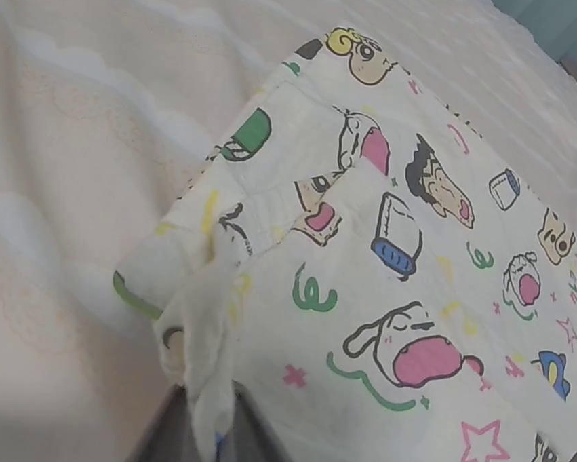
Give the depth of point [509, 349] relative to the camera. Tell me briefly. Somewhere near 6.3 in.
between point [54, 406] and point [317, 370] which is further from camera
Tell me briefly. Probably point [317, 370].
Guess how far point [116, 351] is from the lens. Answer in a sentence. Point [116, 351] sits about 3.2 in away.
Point [158, 163] farther than point [156, 444] by? Tell me briefly. About 2.1 in further away.
Point [54, 406] from point [463, 185], distance? Tell me briefly. Straight line: 9.3 in.
